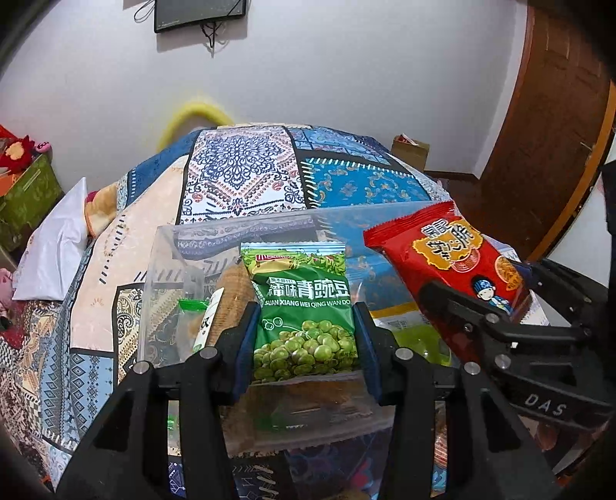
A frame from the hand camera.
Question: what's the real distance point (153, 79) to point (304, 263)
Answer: 1198 millimeters

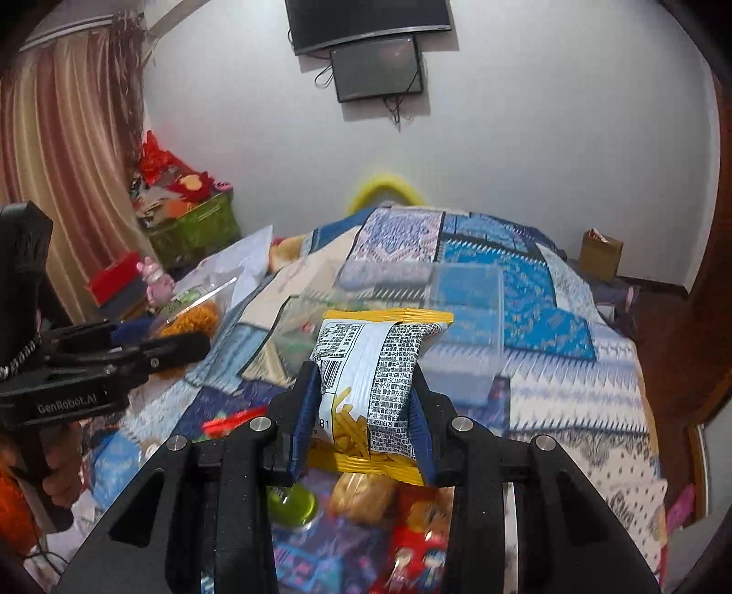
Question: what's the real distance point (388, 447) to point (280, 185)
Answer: 1629 millimeters

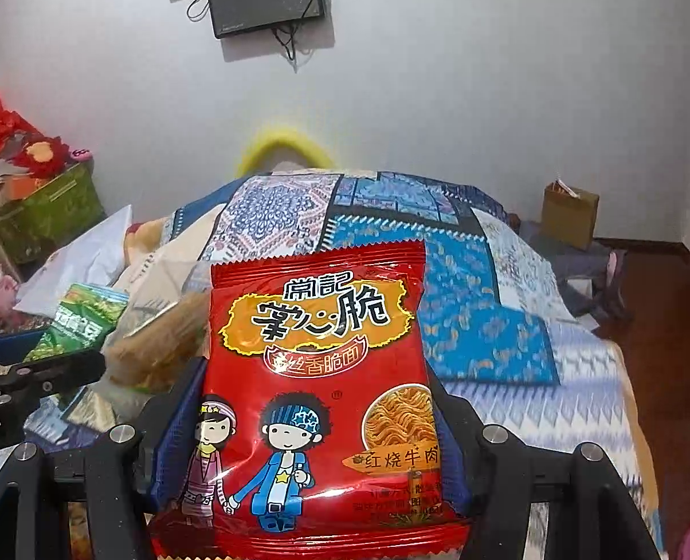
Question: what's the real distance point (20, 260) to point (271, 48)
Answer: 1480 millimeters

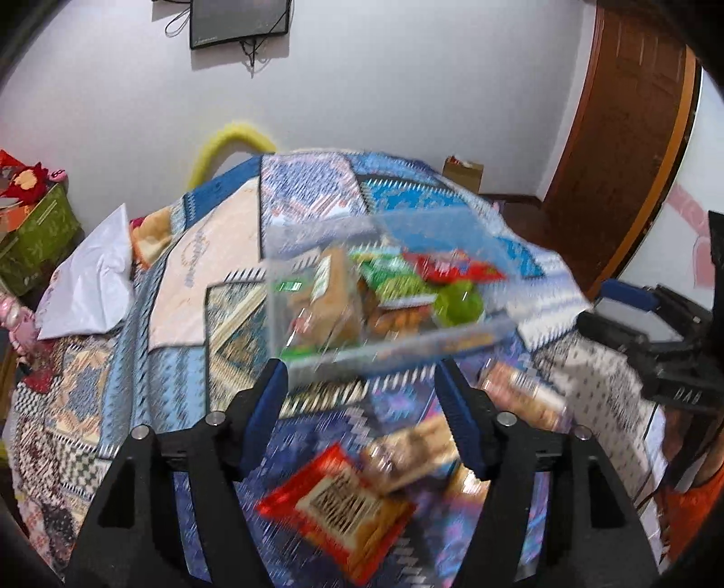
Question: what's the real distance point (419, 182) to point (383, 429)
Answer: 464 millimeters

